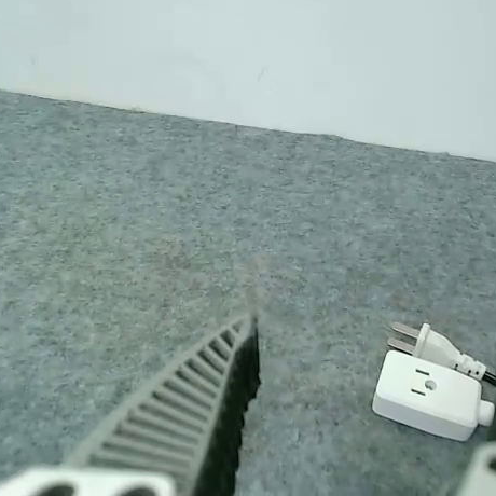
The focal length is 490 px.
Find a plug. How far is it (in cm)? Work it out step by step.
Position in the image: (422, 394)
Edge pixels: (424, 430), (445, 367)
Apparent size = √((445 − 424)² + (430 − 367)²) = 66 px
True size ≈ 3.2 cm
Distance = focal length × true size / apparent size = 490 × 3.2 / 66 = 23.8 cm
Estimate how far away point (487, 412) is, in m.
0.24
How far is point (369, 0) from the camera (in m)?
0.39
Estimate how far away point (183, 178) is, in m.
0.40
